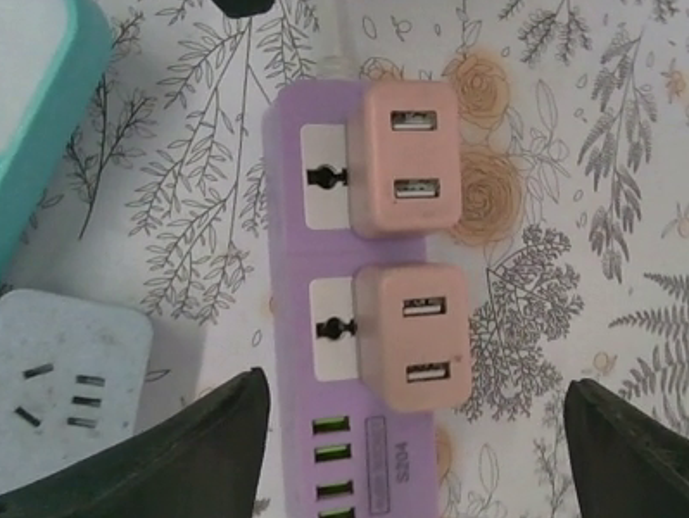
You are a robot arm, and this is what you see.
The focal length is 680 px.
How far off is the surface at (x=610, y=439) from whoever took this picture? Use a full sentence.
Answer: The surface at (x=610, y=439) appears at a camera distance of 10.6 centimeters.
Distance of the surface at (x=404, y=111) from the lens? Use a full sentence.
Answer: Relative to the camera, the surface at (x=404, y=111) sits at a depth of 18.2 centimeters.
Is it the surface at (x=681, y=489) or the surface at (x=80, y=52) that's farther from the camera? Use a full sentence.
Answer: Of the surface at (x=681, y=489) and the surface at (x=80, y=52), the one with the larger depth is the surface at (x=80, y=52).
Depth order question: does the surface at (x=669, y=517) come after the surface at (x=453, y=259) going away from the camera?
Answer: no
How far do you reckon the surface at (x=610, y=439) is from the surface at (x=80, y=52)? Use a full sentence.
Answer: Going straight from the surface at (x=610, y=439) to the surface at (x=80, y=52) covers 16.8 centimeters.
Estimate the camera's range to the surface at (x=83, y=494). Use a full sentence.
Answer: The surface at (x=83, y=494) lies at roughly 8.3 centimeters from the camera.
